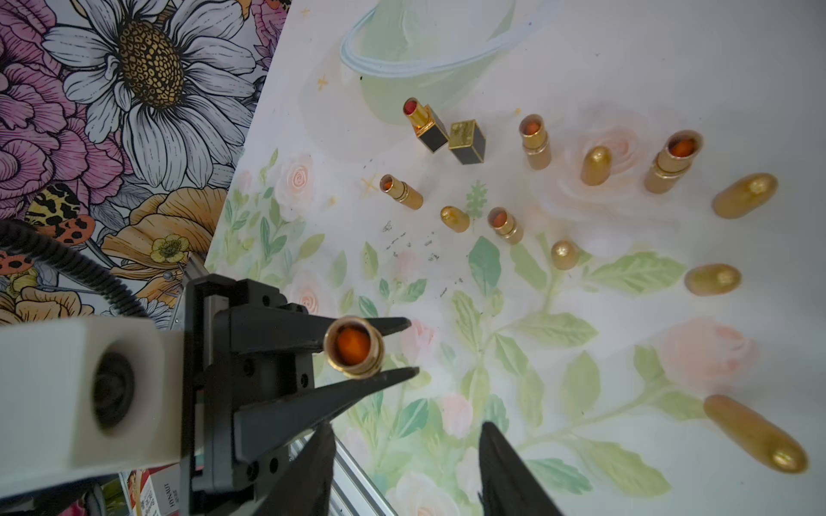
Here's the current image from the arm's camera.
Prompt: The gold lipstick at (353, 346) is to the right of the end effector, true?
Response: Nope

